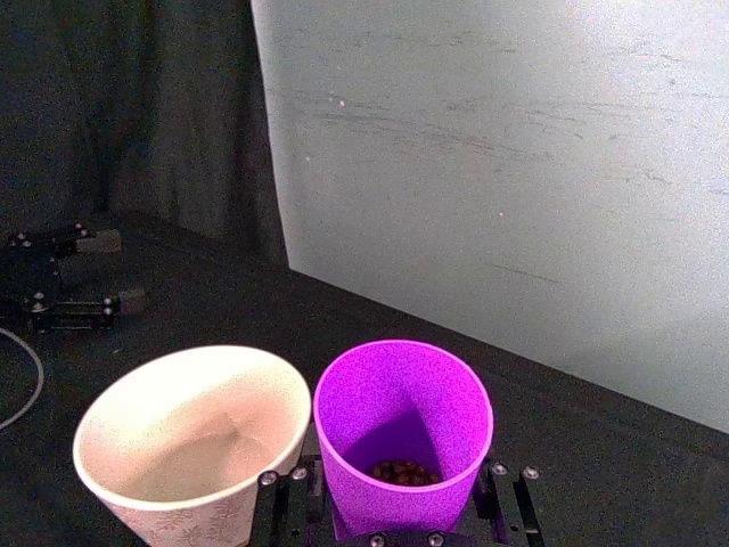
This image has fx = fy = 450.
Question: How far do you reckon the surface at (131, 266) is from the point at (401, 470)?
Answer: 0.572 metres

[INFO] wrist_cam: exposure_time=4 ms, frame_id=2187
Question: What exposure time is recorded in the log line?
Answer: The recorded exposure time is 4 ms.

Question: Estimate depth: the point at (401, 470).
Answer: 0.166 metres

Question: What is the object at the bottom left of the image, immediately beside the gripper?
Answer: A pale, wide-mouthed bowl or cup

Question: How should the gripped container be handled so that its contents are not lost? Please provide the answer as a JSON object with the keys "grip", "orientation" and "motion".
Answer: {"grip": "firm but gentle, without crushing the sides", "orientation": "upright until pouring is intended", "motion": "slow and smooth"}

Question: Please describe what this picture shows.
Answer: A robot gripper holds a purple cup containing small dark brown pieces next to a pale, wide-mouthed container on a black surface, with a light grey panel and a dark curtain behind and part of another gripper at the left.

